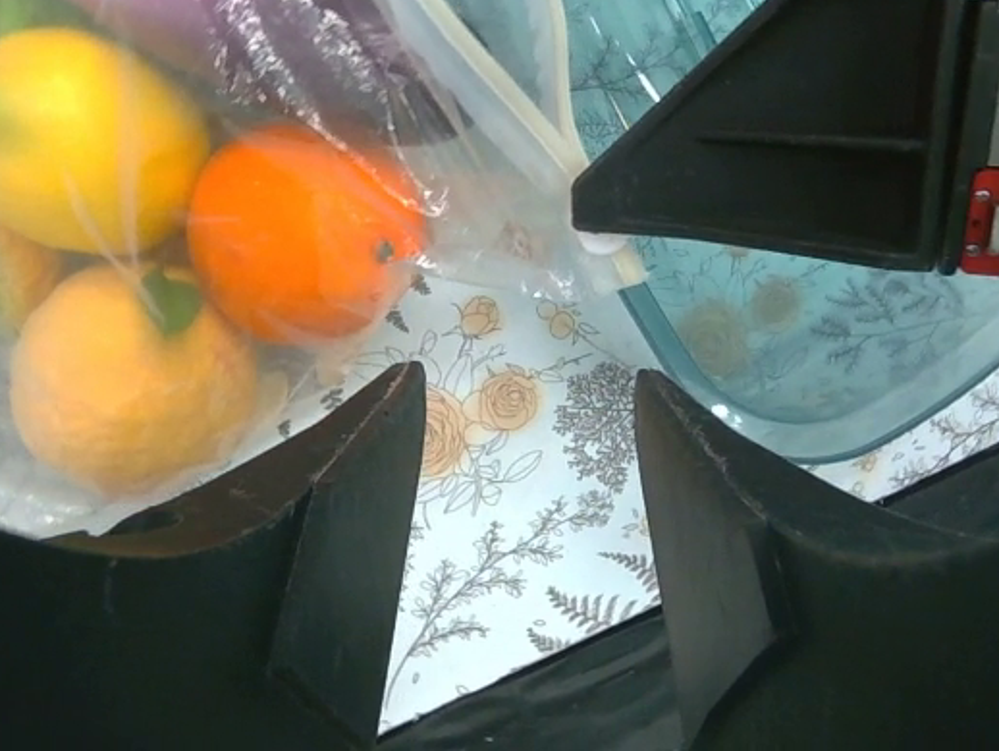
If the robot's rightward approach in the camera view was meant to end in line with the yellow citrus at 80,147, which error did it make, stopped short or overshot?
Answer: Overshot
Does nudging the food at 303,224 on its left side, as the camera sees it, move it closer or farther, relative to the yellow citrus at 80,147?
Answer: Farther
